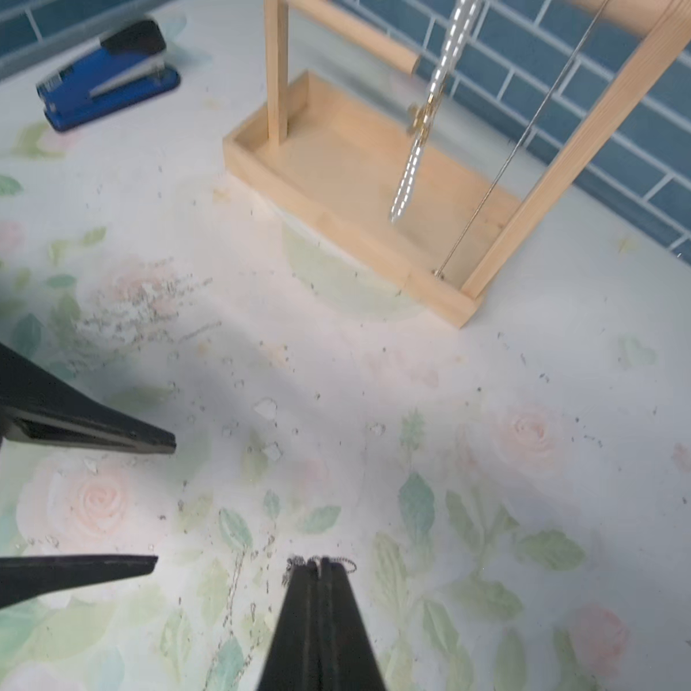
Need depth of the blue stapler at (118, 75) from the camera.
approximately 0.433 m
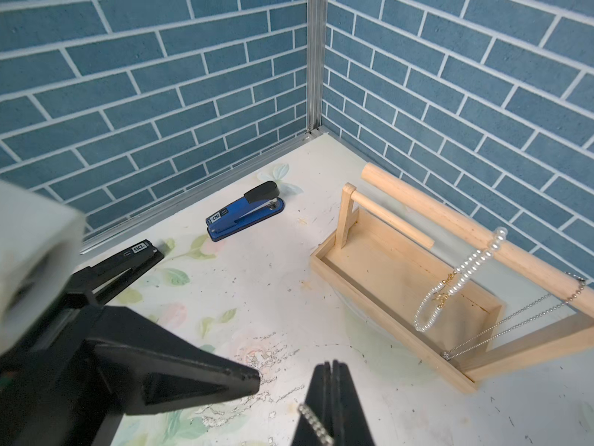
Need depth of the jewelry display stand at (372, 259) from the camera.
approximately 0.488 m
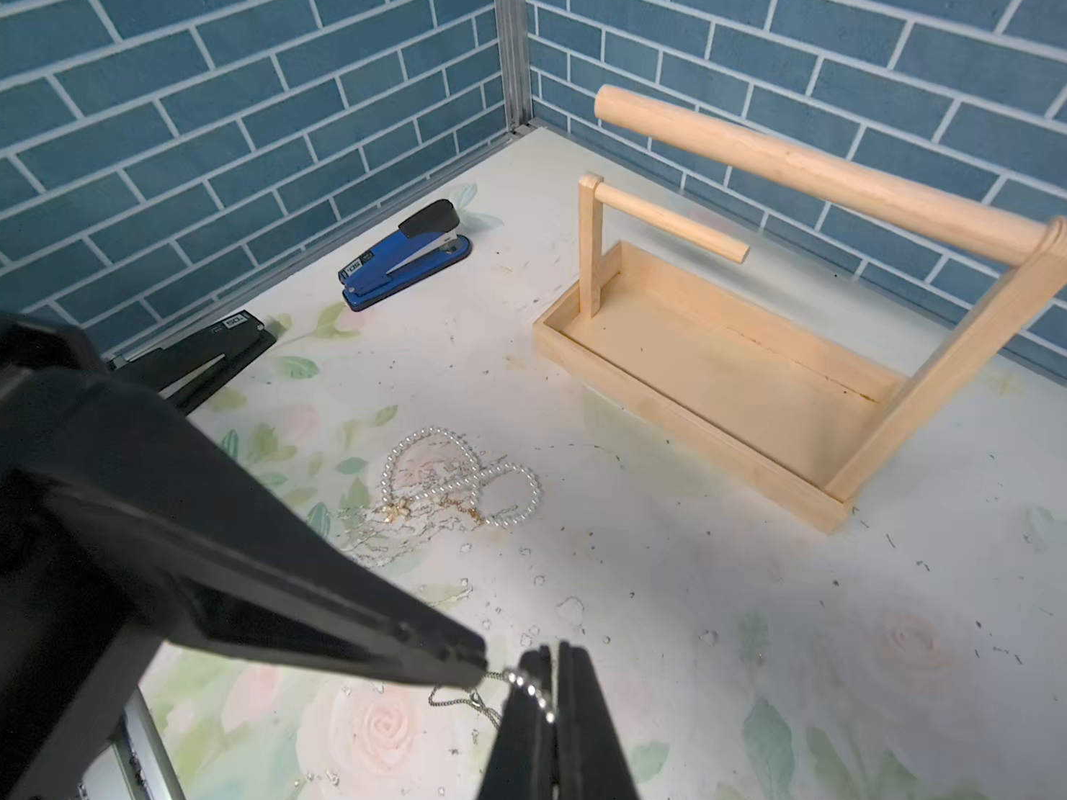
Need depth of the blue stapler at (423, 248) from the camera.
approximately 0.556 m
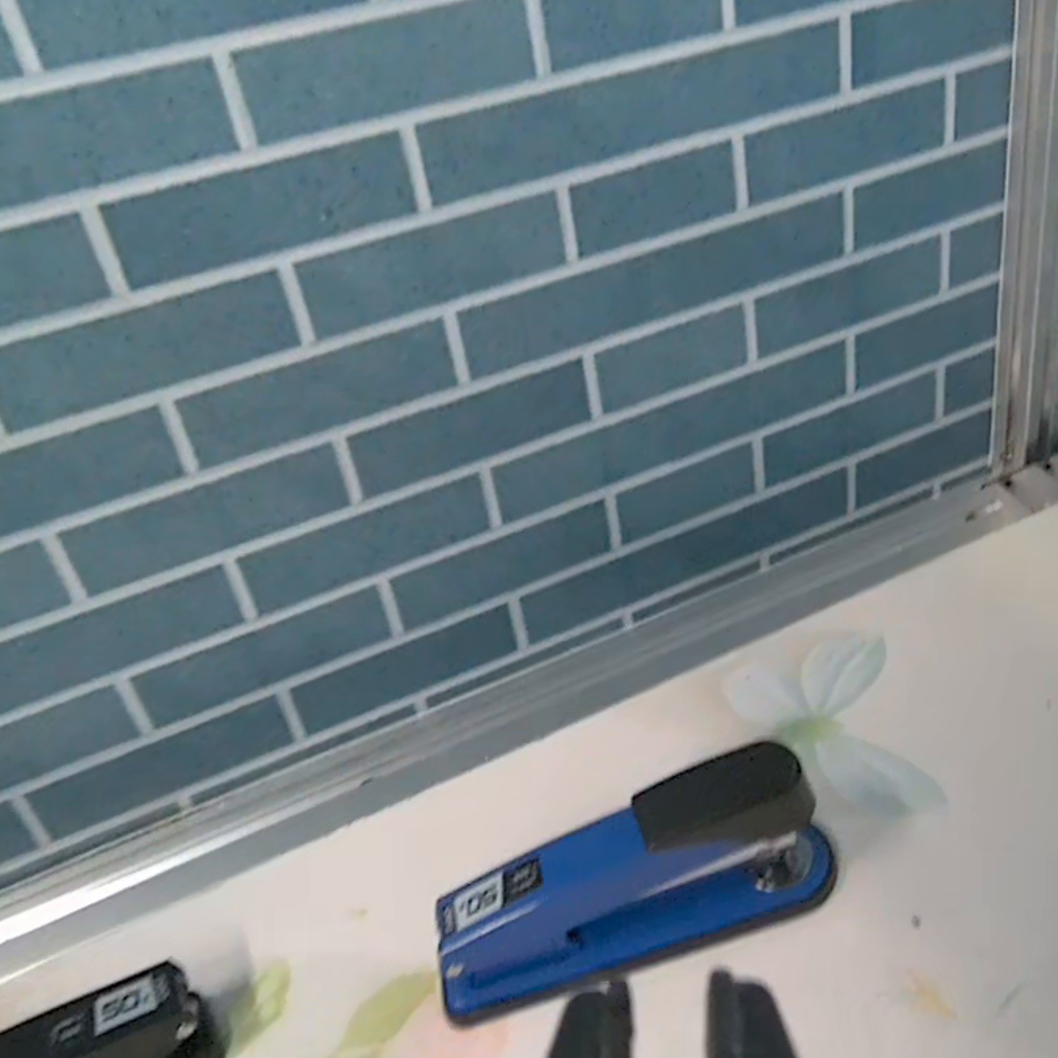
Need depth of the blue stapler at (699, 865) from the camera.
approximately 0.397 m
